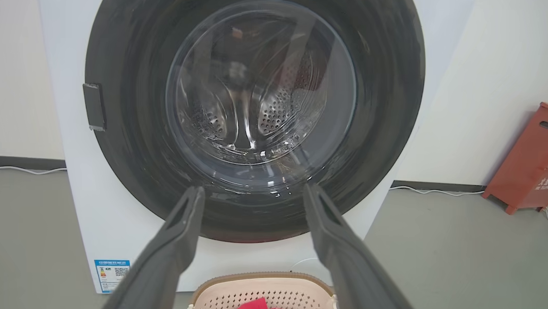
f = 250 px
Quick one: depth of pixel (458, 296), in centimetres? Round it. about 72 centimeters
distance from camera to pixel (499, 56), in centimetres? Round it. about 91 centimeters
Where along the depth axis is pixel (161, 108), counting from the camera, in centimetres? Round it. about 35 centimeters
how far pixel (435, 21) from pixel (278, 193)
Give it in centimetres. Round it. about 36 centimeters
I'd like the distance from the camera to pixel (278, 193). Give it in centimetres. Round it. about 44 centimeters
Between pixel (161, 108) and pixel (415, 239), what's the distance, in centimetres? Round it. about 93 centimeters
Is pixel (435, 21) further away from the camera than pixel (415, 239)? no
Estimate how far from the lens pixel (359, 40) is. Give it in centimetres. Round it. about 34 centimeters
